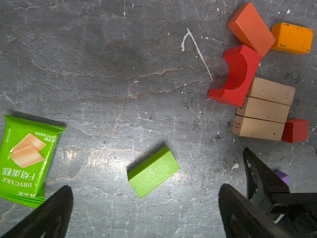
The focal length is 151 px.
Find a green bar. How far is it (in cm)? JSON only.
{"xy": [153, 171], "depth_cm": 18.2}
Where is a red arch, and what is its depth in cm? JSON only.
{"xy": [236, 74], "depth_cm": 18.8}
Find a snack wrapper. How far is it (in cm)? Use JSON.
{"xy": [24, 159], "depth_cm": 14.9}
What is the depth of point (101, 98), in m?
0.171
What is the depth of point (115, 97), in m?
0.175
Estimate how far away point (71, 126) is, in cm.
16.9
